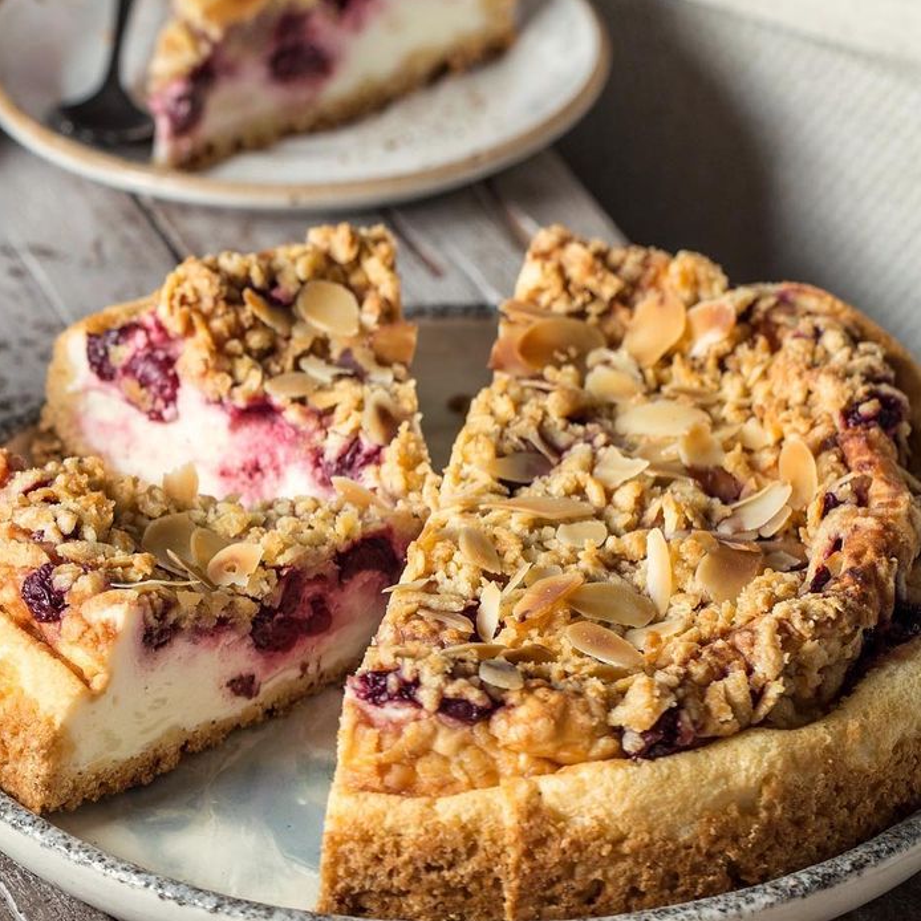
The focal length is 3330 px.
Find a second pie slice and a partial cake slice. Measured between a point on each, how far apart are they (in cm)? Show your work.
Second pie slice: at (254, 373), depth ≈ 77.5 cm
Partial cake slice: at (132, 619), depth ≈ 70.0 cm
Offset across the image ≈ 5.9 cm
Depth offset = 77.5 - 70.0 = 7.5 cm
Straight-line distance = sqrt(offset across the image^2 + depth offset^2) = sqrt(5.9^2 + 7.5^2) = 9.5 cm
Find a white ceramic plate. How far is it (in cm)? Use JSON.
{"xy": [311, 165], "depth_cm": 96.7}
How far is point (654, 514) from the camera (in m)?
0.727
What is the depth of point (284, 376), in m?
0.780
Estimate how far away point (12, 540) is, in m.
0.720
